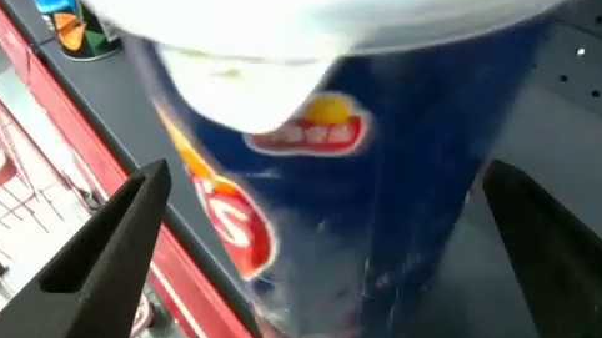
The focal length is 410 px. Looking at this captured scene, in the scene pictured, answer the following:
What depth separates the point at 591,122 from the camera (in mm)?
312

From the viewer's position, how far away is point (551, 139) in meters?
0.301

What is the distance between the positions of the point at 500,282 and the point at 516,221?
5.59 inches

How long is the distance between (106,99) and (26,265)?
118.5cm

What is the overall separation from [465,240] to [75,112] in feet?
1.025

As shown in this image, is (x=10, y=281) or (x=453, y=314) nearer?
(x=453, y=314)

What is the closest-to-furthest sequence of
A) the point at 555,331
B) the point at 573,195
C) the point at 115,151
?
1. the point at 555,331
2. the point at 573,195
3. the point at 115,151

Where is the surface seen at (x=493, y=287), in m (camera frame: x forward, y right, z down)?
(0.226, 0.107, 0.066)

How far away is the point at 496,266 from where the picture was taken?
234mm

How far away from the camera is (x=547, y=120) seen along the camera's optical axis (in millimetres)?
314

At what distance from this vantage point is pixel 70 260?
8.3 centimetres

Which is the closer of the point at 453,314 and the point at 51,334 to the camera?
the point at 51,334

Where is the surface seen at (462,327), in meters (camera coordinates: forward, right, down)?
(0.212, 0.085, 0.084)

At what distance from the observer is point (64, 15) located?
0.351m

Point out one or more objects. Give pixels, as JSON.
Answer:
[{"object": "can", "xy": [357, 213]}]

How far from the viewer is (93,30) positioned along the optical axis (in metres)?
0.369

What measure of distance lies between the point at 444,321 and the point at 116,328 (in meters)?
0.178

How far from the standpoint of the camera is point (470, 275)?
231mm
